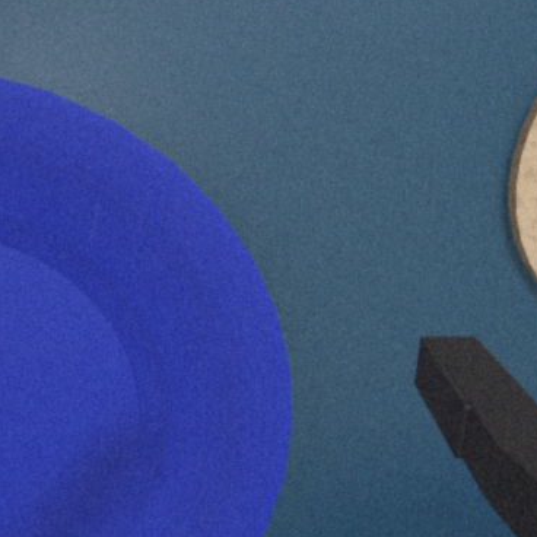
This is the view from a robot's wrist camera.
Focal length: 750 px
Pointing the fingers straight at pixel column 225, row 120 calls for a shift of 2.3 centimetres to the right and 2.3 centimetres up.
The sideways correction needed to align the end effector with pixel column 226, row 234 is 2.3 centimetres to the right.
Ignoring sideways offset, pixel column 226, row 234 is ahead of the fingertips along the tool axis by 6.9 centimetres.
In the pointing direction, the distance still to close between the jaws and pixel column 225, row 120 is 8.7 centimetres.
